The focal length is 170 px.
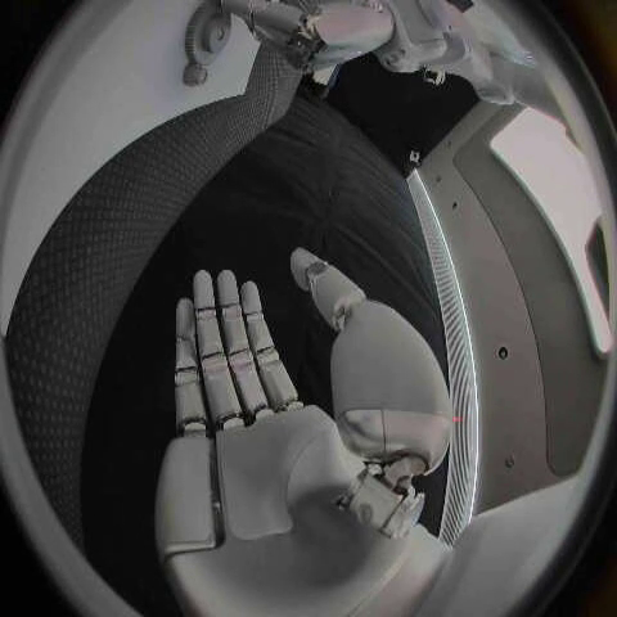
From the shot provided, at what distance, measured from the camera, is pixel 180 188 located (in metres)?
0.184

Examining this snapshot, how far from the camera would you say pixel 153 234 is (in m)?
0.170

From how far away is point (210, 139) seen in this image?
0.190 metres

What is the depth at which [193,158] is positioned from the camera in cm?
17.9

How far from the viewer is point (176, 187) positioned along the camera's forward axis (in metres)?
0.175

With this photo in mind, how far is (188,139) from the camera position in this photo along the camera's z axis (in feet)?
0.484

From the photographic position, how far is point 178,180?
0.560ft
